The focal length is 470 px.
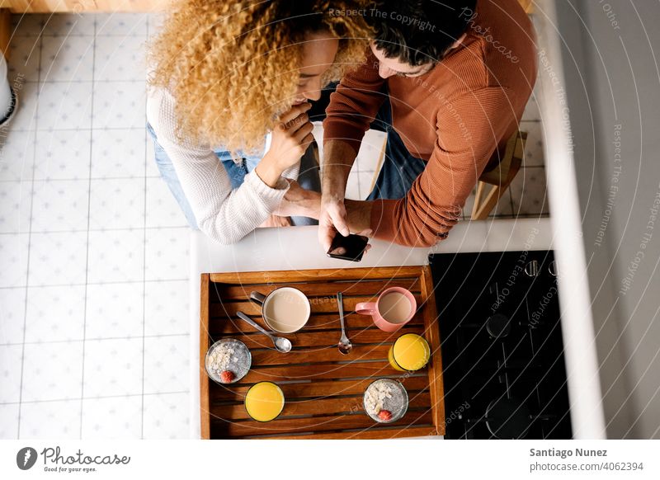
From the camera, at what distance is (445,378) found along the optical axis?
0.71 metres

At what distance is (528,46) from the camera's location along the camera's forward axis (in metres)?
0.70

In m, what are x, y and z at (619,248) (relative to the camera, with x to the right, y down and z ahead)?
(0.37, 0.01, 0.61)

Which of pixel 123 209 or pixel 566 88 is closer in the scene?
pixel 566 88

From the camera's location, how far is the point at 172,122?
70 cm

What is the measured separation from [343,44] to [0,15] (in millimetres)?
1357

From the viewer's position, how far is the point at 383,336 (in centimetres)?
74

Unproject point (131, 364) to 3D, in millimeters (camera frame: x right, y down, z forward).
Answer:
(-540, 340, 1285)

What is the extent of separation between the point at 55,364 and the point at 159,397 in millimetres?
292

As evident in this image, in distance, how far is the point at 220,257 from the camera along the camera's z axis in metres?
0.77

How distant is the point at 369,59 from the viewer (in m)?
0.75

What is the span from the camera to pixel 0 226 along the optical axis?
1.35 metres

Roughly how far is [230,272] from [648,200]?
22.8 inches

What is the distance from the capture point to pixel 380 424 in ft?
2.32

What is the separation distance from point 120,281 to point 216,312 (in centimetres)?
75

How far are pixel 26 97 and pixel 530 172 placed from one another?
1.49 m

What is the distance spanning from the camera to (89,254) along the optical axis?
4.37 feet

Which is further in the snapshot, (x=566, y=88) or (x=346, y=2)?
(x=566, y=88)

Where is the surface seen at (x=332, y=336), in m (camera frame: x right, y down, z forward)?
(0.00, 0.15, 0.74)

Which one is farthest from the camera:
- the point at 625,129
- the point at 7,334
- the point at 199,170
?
the point at 7,334

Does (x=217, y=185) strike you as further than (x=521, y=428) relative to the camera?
Yes

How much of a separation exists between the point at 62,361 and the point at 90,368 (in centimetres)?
8

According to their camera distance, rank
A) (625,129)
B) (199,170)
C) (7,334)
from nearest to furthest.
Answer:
(625,129) → (199,170) → (7,334)
